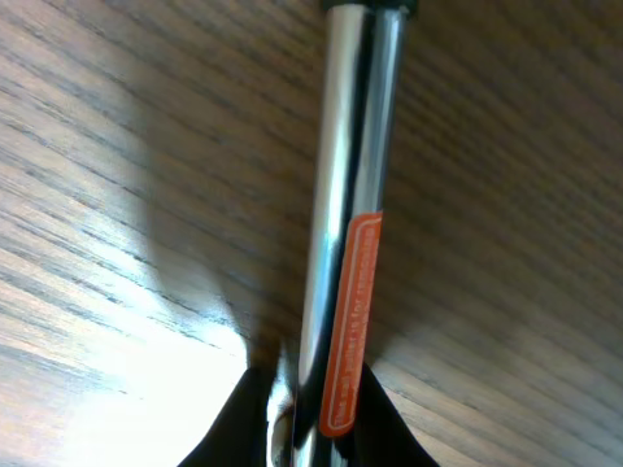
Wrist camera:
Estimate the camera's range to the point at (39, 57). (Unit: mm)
The depth is 71 mm.
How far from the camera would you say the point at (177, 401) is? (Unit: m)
I'd say 0.105 m.
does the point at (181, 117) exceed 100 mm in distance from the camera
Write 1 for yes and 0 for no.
0
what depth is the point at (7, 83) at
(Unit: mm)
The camera is 73 mm from the point at (7, 83).
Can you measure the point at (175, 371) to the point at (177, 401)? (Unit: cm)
I get 1.0 cm.
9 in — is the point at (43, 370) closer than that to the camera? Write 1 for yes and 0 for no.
1
